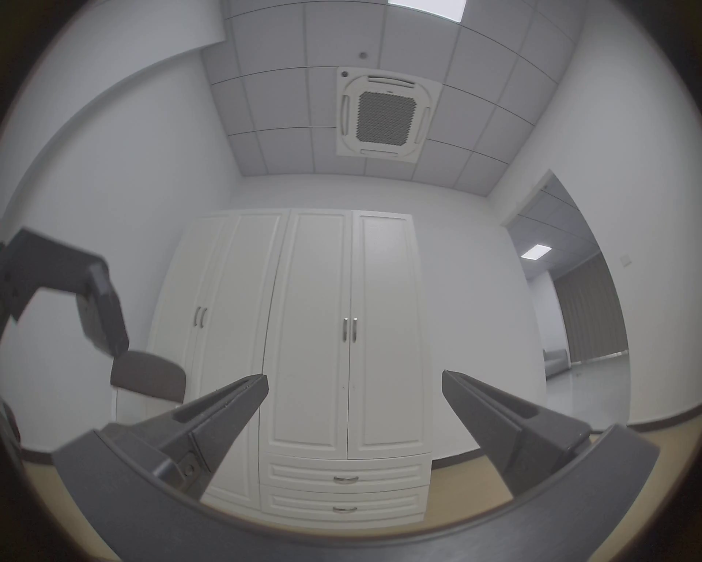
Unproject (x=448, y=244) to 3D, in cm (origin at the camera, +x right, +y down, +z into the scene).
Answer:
(100.4, -38.1, 181.4)

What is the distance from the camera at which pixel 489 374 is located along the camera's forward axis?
1.303 meters

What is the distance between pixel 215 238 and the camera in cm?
104.4

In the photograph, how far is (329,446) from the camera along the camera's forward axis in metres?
0.665

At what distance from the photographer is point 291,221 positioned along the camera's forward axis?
1117 millimetres

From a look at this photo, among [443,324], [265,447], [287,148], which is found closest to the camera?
[265,447]

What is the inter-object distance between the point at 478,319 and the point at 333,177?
2.199 metres

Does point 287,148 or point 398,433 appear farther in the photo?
point 287,148

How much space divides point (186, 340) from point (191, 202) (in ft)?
4.129

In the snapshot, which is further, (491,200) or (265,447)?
(491,200)

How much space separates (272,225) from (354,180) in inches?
57.06

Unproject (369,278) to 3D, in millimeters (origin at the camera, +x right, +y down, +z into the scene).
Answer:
(96, -13, 996)

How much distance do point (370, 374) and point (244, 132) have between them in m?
2.502

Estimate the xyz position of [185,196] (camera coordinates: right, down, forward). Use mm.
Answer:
(-1408, -723, 1211)

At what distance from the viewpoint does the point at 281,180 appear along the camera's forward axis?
207.3 centimetres

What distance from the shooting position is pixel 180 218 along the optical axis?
1198 mm

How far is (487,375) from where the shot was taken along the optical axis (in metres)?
1.295

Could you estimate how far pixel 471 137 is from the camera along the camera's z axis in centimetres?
156.4

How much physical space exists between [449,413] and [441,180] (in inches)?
101.41

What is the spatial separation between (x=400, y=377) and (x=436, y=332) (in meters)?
0.778

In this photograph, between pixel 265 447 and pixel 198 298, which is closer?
pixel 265 447

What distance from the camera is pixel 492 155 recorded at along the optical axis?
1700 millimetres

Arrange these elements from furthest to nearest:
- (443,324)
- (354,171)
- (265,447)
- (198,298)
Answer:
1. (354,171)
2. (443,324)
3. (198,298)
4. (265,447)
